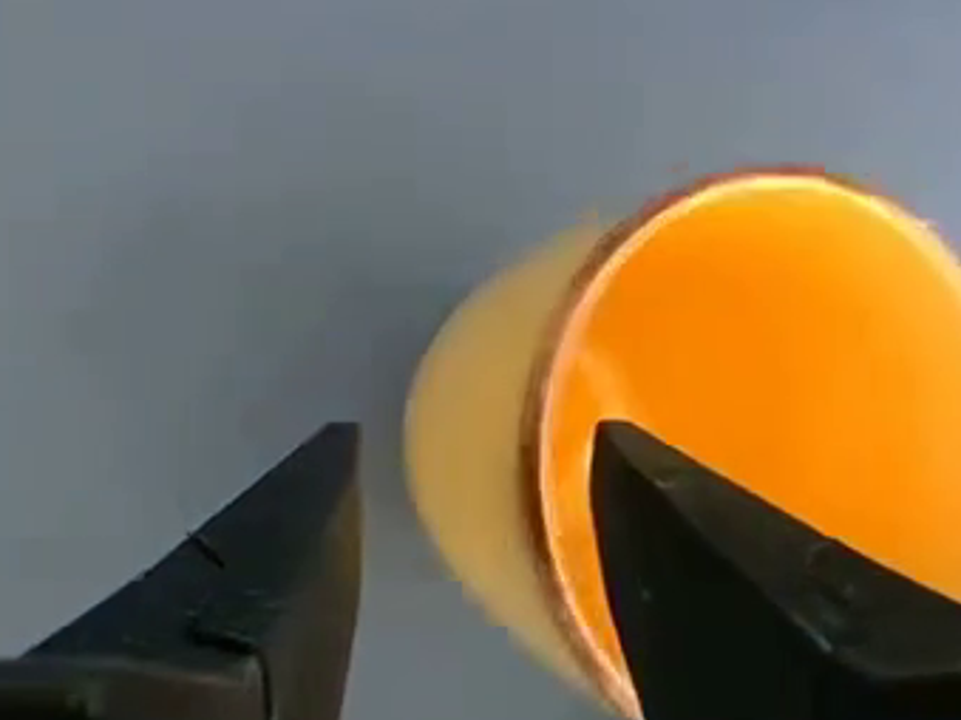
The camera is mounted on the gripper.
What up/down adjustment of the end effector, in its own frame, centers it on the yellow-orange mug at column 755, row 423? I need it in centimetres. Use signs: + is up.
-2.7
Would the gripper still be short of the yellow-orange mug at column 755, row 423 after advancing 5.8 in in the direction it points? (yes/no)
no
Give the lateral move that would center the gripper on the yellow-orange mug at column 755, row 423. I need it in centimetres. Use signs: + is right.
+5.6
